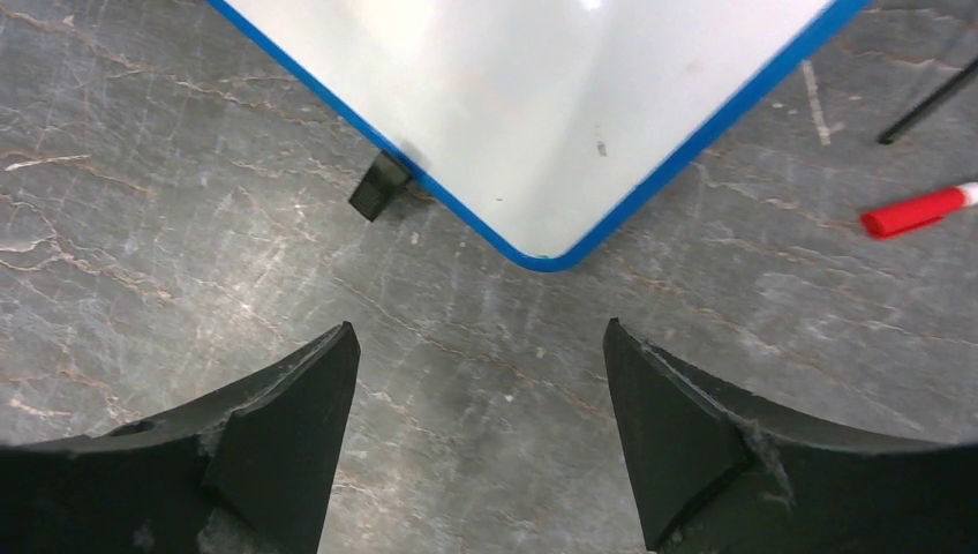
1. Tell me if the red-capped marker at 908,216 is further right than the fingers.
Yes.
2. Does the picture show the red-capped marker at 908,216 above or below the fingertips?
Above.
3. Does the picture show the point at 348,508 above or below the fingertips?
Below.
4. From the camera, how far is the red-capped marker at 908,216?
Approx. 21.4 centimeters.
